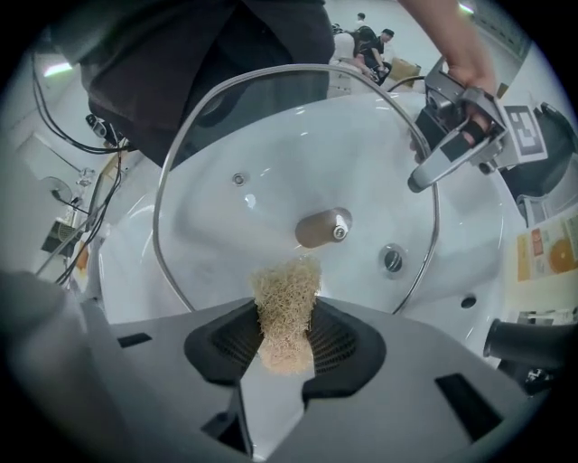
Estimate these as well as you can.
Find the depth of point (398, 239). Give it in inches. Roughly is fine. about 7 inches
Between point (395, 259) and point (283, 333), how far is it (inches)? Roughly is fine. about 8 inches
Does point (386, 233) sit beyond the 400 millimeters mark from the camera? no
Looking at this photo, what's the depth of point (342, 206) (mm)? about 163 millimeters
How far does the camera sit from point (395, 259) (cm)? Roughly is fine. about 19 centimeters
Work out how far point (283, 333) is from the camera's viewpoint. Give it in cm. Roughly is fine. about 8 centimeters
